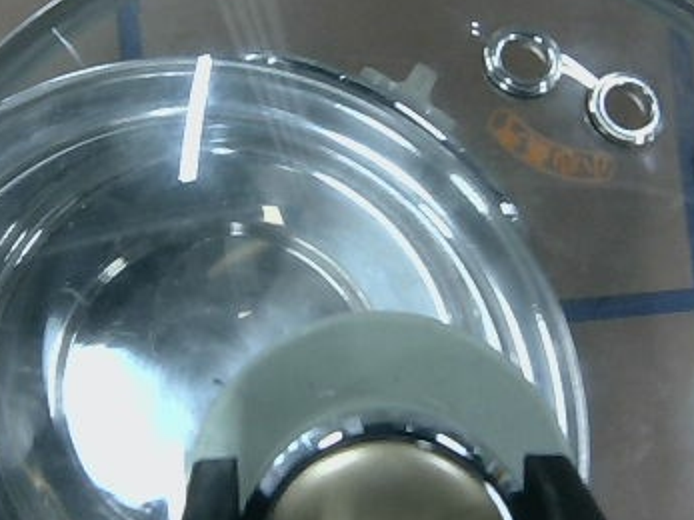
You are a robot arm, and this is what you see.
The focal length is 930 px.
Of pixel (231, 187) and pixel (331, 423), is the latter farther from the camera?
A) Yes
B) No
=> B
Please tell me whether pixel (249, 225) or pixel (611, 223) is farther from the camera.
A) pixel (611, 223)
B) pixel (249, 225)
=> A
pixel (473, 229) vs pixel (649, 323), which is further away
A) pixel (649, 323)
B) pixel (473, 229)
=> A
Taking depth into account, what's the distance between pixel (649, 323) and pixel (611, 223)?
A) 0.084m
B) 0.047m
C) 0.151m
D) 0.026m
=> B
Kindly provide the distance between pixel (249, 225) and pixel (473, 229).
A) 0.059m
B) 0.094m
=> A
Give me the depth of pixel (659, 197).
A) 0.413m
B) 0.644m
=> A
